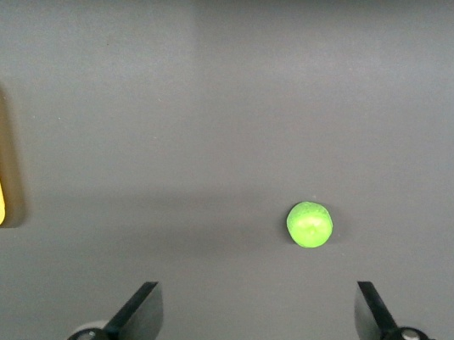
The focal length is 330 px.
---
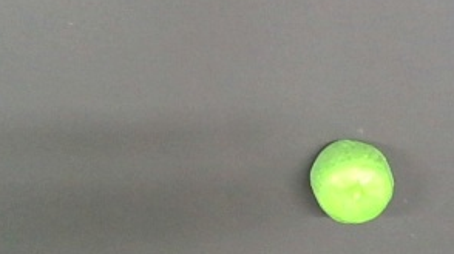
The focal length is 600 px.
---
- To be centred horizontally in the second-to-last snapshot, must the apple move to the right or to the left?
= left
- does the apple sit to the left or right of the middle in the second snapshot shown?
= right
